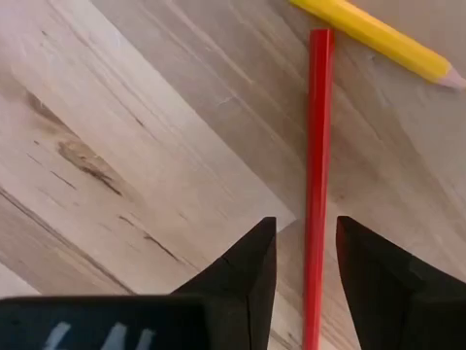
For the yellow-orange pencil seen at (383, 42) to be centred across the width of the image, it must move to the left.
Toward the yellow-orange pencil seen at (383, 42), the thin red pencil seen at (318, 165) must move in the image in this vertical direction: up.
